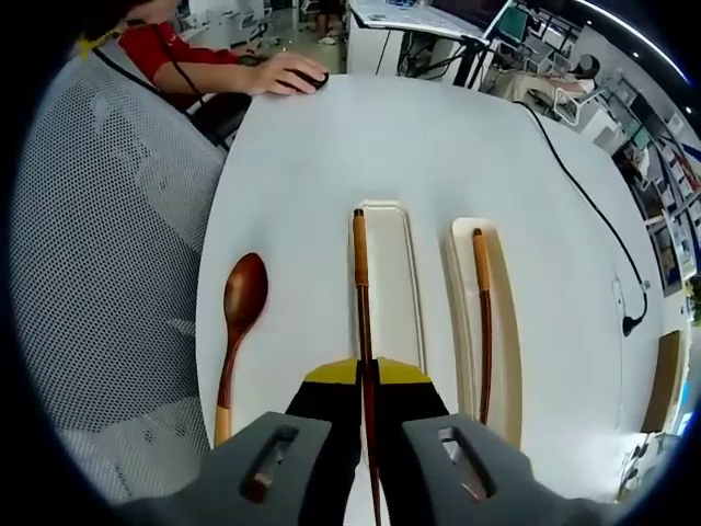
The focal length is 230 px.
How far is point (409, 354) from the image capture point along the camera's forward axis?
0.169 m

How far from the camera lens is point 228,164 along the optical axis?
233 mm

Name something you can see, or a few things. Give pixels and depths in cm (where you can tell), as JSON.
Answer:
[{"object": "dark wooden chopstick", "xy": [360, 295]}, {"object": "bare white desk", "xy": [329, 153], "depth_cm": 24.5}]

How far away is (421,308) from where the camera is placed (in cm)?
18.5

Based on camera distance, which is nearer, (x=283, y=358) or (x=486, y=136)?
(x=283, y=358)

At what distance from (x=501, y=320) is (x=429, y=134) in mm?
246

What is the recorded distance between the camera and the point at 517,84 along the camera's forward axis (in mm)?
1414

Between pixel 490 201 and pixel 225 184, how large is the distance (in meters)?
0.306

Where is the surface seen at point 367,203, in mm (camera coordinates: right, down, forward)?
(5, -50, 217)

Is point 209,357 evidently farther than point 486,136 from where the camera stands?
No

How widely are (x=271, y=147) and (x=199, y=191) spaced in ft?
0.332

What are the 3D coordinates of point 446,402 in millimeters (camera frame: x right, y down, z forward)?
(69, 121, 154)

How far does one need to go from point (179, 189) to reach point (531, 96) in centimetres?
284.0

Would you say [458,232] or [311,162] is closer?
[458,232]

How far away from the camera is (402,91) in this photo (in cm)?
32.1

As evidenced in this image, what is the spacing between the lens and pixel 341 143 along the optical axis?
25.3 cm

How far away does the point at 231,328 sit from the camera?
158 mm

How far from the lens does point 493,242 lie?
193 millimetres
